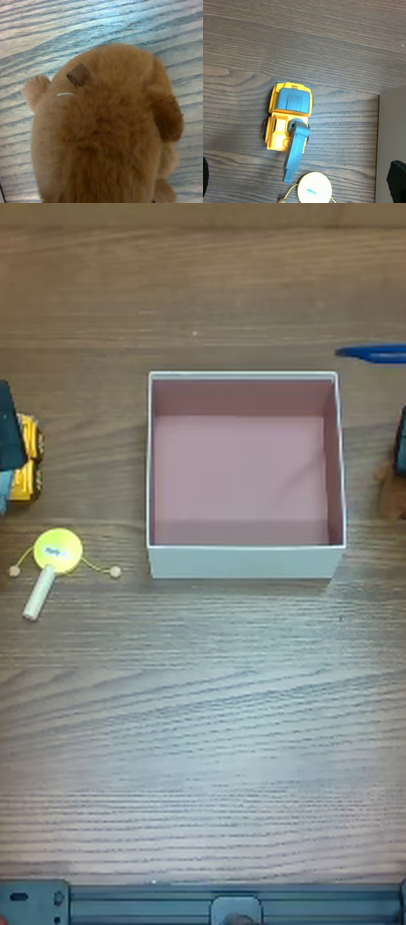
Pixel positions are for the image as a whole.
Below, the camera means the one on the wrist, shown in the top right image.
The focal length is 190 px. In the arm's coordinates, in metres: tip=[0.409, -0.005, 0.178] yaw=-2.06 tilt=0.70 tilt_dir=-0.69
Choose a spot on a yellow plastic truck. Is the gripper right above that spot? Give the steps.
Yellow plastic truck: at (287, 120)
Where the gripper would land: (279, 152)
Error right in the picture ≈ 0.007 m
Error up in the picture ≈ 0.038 m
Picture right, in the arm's axes = (cos(yaw), sin(yaw)) = (cos(-2.06), sin(-2.06)) = (-0.470, -0.883)
Picture up, in the arm's axes = (-sin(yaw), cos(yaw)) = (0.883, -0.470)
Move = error right · picture right + error up · picture up = 0.007 · (-0.470, -0.883) + 0.038 · (0.883, -0.470) = (0.030, -0.024) m
Target = tip + move = (0.409, -0.005) + (0.030, -0.024) = (0.439, -0.029) m
Length of the move = √(0.030² + (-0.024)²) = 0.038 m
Lined up (within 0.02 m)? 0.038 ≥ 0.02, so no
